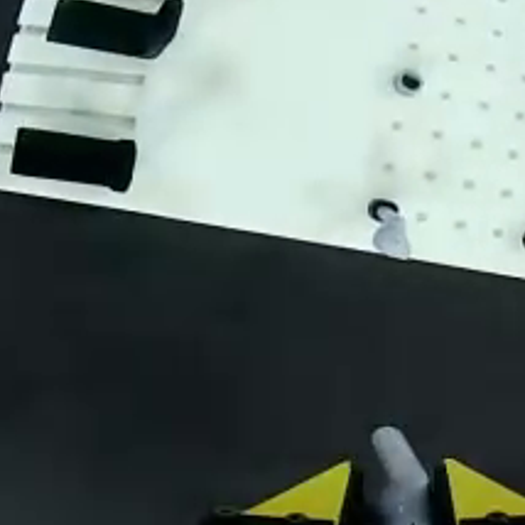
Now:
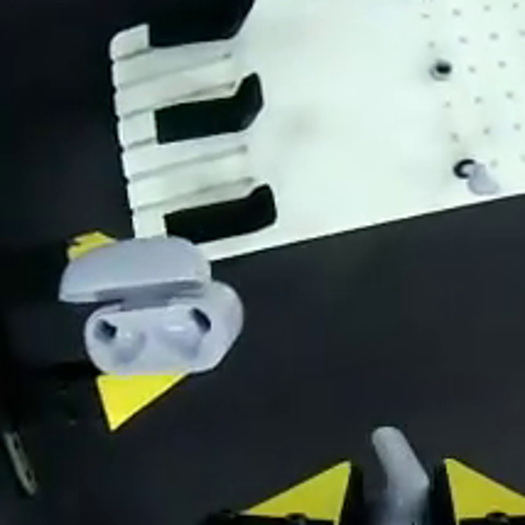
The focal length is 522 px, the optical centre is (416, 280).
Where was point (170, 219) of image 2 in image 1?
[23, 135]
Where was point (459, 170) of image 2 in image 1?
[375, 210]
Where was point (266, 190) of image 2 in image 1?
[130, 145]
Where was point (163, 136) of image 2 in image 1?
[55, 30]
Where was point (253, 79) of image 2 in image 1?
[178, 3]
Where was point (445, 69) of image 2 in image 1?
[413, 84]
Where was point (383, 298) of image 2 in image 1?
[229, 321]
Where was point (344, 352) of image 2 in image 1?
[166, 363]
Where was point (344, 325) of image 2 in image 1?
[175, 333]
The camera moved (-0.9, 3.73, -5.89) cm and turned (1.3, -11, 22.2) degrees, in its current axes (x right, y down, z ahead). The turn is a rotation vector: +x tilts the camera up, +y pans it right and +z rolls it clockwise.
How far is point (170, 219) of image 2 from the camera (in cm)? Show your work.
In image 1: (23, 135)
Lens distortion: too large to triangulate
Depth ≈ 25.6 cm
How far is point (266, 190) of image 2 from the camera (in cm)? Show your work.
In image 1: (130, 145)
Lens distortion: too large to triangulate
Depth ≈ 25.0 cm
